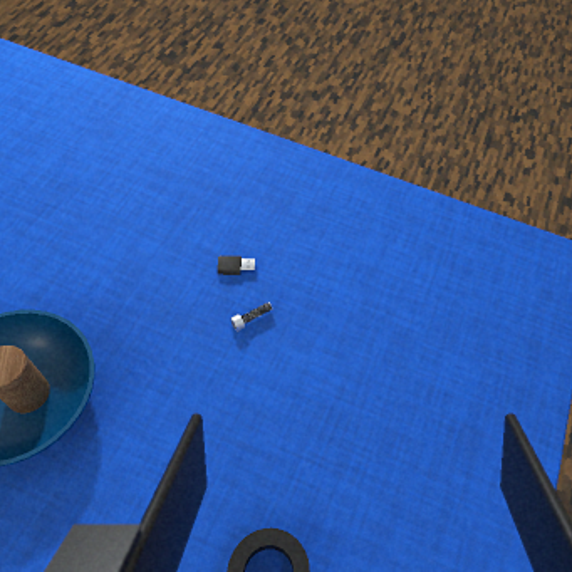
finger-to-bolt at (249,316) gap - 33.0 cm
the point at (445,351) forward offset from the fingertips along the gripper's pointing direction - 31.3 cm
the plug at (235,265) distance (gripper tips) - 36.3 cm
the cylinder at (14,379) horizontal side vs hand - left
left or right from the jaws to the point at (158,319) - left
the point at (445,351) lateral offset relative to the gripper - 8.1 cm right
